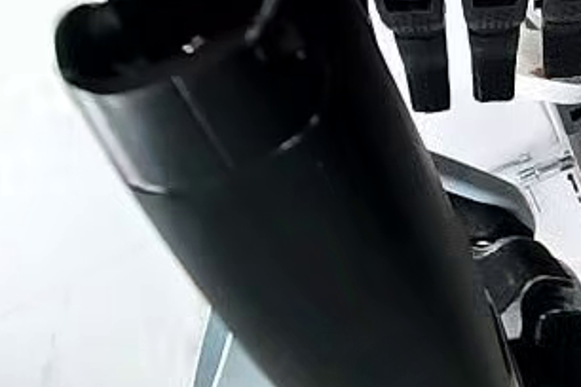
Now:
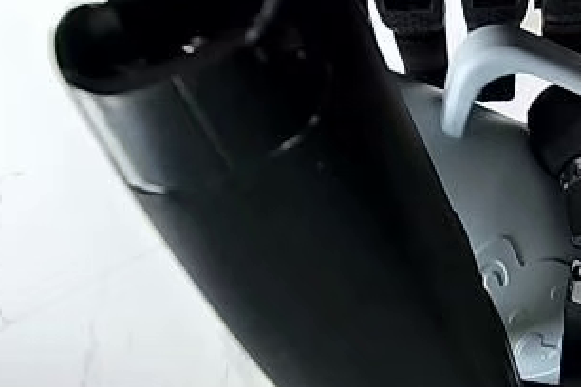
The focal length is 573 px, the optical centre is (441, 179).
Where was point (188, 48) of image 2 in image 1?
on the gripper
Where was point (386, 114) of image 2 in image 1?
on the gripper
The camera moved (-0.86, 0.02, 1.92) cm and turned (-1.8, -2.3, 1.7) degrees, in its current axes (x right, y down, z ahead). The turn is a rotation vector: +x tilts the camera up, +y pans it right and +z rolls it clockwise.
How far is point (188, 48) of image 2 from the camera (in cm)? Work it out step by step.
Same point in image 1: it moves with the camera, so can't triangulate
Depth by eye: about 5.2 cm
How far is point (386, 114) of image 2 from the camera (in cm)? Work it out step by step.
Same point in image 1: it moves with the camera, so can't triangulate
Depth by eye: about 6.6 cm
